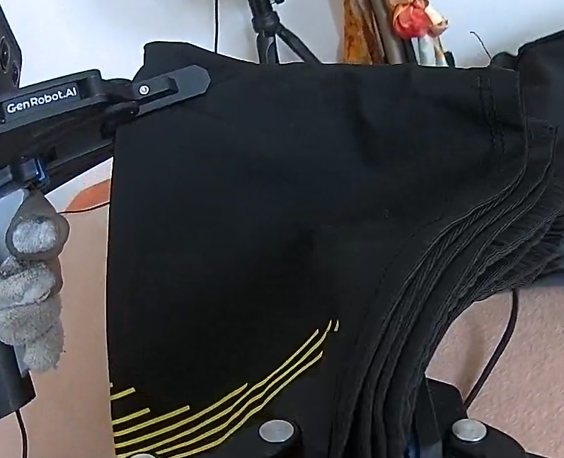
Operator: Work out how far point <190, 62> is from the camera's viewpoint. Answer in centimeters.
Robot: 24 cm
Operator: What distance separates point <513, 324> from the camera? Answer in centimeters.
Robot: 26 cm
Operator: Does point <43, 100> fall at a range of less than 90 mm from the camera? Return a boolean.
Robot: false
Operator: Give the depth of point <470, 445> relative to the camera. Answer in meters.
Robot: 0.07 m
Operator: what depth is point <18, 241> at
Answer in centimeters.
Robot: 19 cm
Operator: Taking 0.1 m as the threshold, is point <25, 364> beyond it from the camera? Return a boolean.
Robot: true
